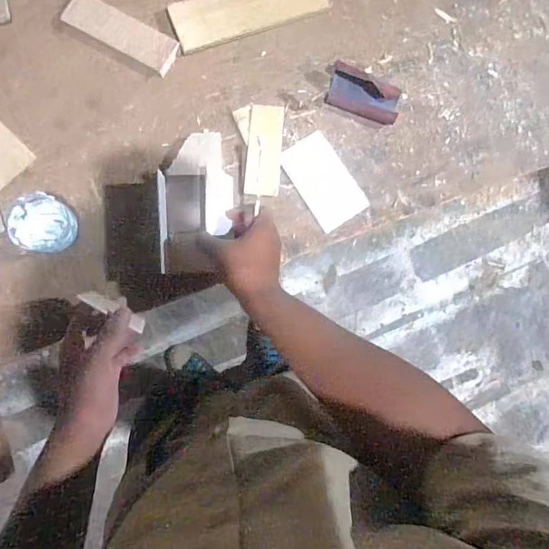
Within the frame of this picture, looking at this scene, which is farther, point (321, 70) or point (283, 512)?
point (321, 70)

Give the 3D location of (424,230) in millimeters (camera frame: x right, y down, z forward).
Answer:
(483, -147, 1387)

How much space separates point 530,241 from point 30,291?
1.45 m

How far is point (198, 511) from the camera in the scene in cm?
31.9

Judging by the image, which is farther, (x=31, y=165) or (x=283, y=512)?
(x=31, y=165)

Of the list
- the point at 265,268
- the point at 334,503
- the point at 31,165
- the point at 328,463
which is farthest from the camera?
the point at 31,165

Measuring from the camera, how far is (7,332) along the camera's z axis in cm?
56.4

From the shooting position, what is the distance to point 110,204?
576 millimetres

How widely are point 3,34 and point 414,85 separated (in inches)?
22.82

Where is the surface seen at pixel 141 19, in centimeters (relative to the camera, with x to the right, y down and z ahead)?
(-18.5, -35.5, 56.9)

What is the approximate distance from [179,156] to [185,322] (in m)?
0.85

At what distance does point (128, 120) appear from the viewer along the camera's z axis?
575 millimetres

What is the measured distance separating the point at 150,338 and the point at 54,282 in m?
0.80

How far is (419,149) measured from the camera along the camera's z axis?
0.61m

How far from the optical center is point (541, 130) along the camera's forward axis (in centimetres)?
61.6

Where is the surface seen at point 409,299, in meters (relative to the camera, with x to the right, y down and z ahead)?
(0.431, 0.074, 1.397)

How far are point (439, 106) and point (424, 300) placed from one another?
2.922ft

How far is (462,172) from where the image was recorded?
0.61 metres

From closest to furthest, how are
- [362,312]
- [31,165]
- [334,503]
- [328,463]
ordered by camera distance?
[334,503] → [328,463] → [31,165] → [362,312]

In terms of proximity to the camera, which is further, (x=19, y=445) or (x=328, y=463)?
(x=19, y=445)

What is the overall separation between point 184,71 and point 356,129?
255mm

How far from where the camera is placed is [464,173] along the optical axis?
0.61 metres

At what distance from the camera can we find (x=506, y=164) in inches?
24.03
